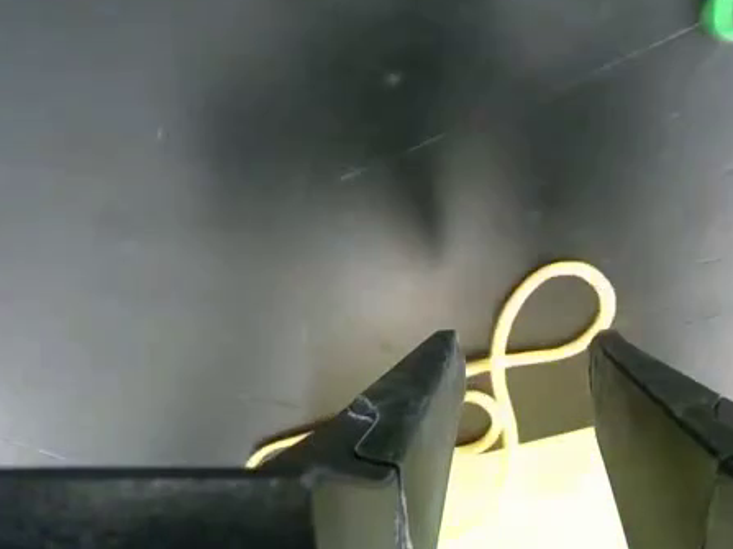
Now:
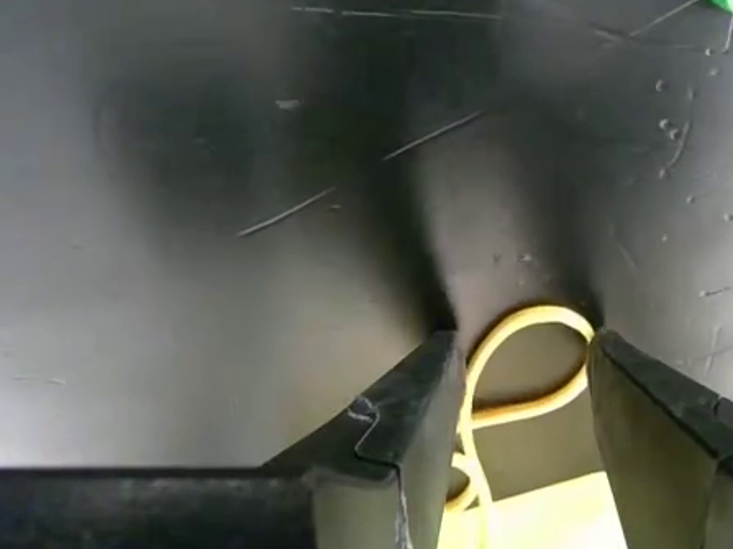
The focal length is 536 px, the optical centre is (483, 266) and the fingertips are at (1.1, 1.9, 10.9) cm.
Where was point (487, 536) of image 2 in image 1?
[510, 478]
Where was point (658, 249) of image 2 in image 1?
[658, 223]
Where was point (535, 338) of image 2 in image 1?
[559, 290]
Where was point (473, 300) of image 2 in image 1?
[503, 255]
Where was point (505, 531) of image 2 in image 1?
[530, 474]
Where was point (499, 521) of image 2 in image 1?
[523, 464]
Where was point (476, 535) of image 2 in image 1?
[497, 477]
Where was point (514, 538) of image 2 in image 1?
[538, 480]
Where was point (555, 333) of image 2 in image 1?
[575, 285]
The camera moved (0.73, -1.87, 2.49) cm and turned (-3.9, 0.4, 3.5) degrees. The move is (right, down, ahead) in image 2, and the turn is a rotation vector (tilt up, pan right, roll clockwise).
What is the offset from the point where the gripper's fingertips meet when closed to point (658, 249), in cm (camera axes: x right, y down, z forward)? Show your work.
Same point in image 1: (658, 223)
Lens distortion: small
Without the rotation = (658, 223) rotated by (3.9, -0.4, -3.5) degrees = (651, 176)
Disparity in y = 176 − 249 = -73 px
Pixels from centre = 176 − 266 = -90 px
Depth = (focal length × move down − pixels from centre × move ahead) ÷ disparity = (536 × (-1.87) − (-90) × 2.49) ÷ (-73) = (-1002.32 − (-224.1)) ÷ (-73) = -778.22 ÷ (-73) = 10.7 cm
Right of the camera = (x − centre x) × depth ÷ focal length = (658 − 483) × 10.7 ÷ 536 = 3.5 cm
Down from the camera = (y − centre y) × depth ÷ focal length = (249 − 266) × 10.7 ÷ 536 = -0.3 cm
Offset = (right, down, depth) − fingertips = (3.5, -0.3, 10.7) − (1.1, 1.9, 10.9) = (2.4, -2.2, -0.2) cm
Would the fingertips close on that exact spot? no
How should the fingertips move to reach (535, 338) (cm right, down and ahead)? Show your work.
Same point in image 1: (559, 290)
Lens distortion: small
Without the rotation = (559, 290) rotated by (3.9, -0.4, -3.5) degrees = (555, 249)
Disparity in y = 249 − 338 = -89 px
Pixels from centre = 249 − 266 = -17 px
Depth = (focal length × move down − pixels from centre × move ahead) ÷ disparity = (536 × (-1.87) − (-17) × 2.49) ÷ (-89) = (-1002.32 − (-42.33)) ÷ (-89) = -959.99 ÷ (-89) = 10.8 cm
Right of the camera = (x − centre x) × depth ÷ focal length = (535 − 483) × 10.8 ÷ 536 = 1.0 cm
Down from the camera = (y − centre y) × depth ÷ focal length = (338 − 266) × 10.8 ÷ 536 = 1.5 cm
Offset = (right, down, depth) − fingertips = (1.0, 1.5, 10.8) − (1.1, 1.9, 10.9) = (-0.1, -0.4, -0.1) cm
Would the fingertips close on that exact spot? yes
